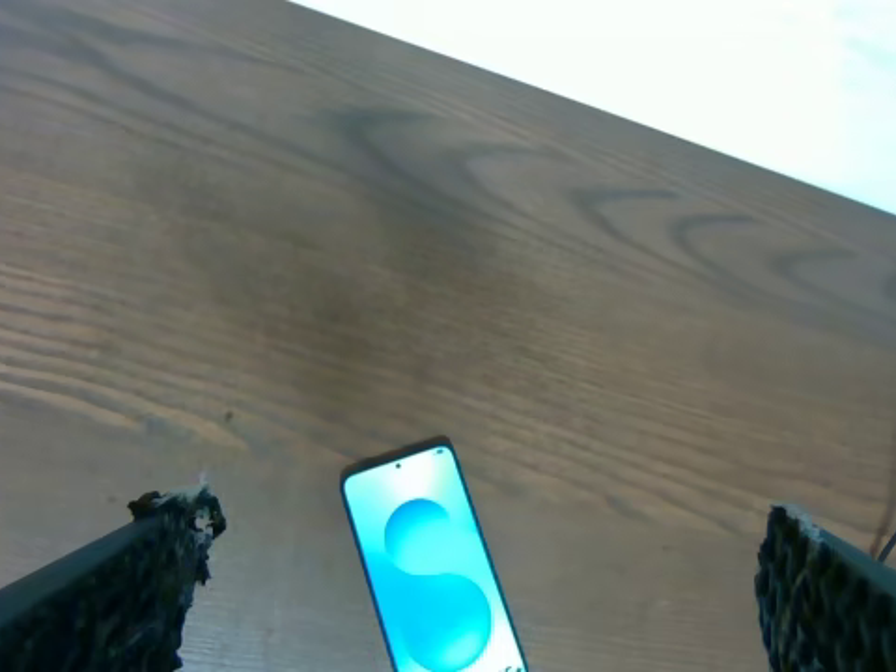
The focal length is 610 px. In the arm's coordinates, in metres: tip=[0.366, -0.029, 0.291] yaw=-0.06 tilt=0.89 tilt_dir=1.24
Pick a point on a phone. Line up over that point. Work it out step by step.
Phone: pixel (443, 616)
Spot straight below the gripper: (327, 572)
Offset right in the image ~ 0.070 m
Offset up in the image ~ -0.024 m
Image right, in the arm's axes = (cos(yaw), sin(yaw)) = (cos(-0.06), sin(-0.06)) = (0.998, -0.060)
Image up, in the arm's axes = (-sin(yaw), cos(yaw)) = (0.060, 0.998)
Move = offset right * image right + offset up * image up = 0.070 * (0.998, -0.060) + (-0.024) * (0.060, 0.998) = (0.068, -0.028) m
New position = tip + move = (0.366, -0.029) + (0.068, -0.028) = (0.434, -0.057) m
Length of the move = sqrt(0.068**2 + (-0.028)**2) = 0.074 m
Lined up before the move (within 0.02 m)? 0.074 >= 0.02, so no
